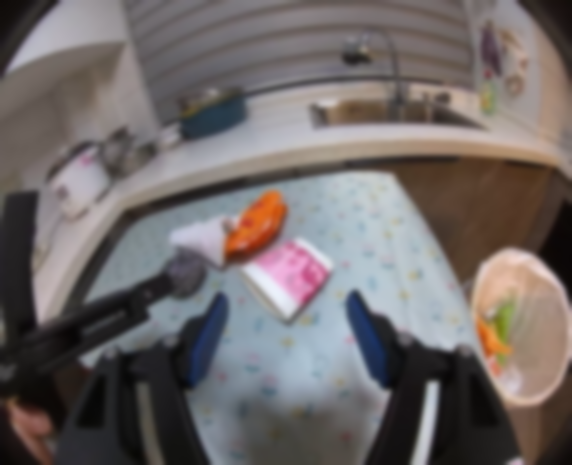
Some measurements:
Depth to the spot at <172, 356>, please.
0.066 meters

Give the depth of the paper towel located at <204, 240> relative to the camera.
0.288 meters

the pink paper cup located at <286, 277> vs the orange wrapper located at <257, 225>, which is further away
the orange wrapper

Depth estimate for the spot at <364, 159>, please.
0.420 meters

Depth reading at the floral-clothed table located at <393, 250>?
0.263 meters

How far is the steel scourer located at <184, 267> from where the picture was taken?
0.265 meters

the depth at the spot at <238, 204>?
0.429 meters

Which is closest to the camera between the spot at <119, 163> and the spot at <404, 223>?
the spot at <404, 223>

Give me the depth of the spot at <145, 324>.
0.259 meters

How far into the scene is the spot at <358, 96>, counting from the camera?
0.766 meters

